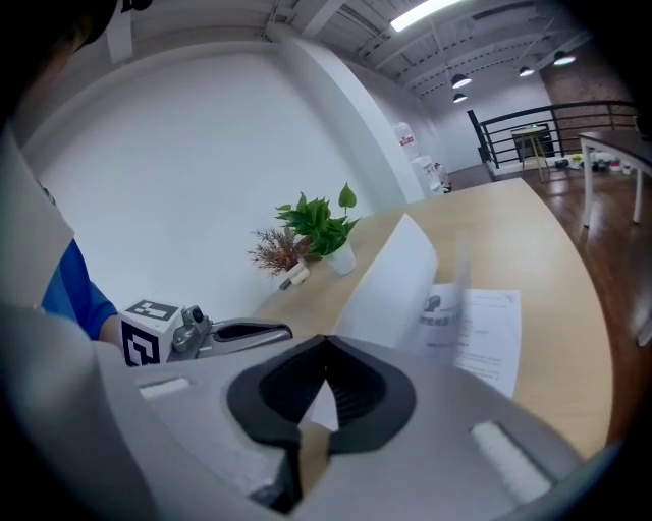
> Point (230,311) further away than point (399,129)?
1: Yes
2: No
2
> Quick one: how much further out is point (463,176) than point (301,291)?
1: 188.5 centimetres
2: 544.2 centimetres
3: 382.2 centimetres
4: 268.4 centimetres
1
> Looking at this photo, what's the depth of point (331,204)?
1: 50.7 centimetres
2: 24.8 centimetres
3: 103.9 centimetres
4: 212.9 centimetres
3
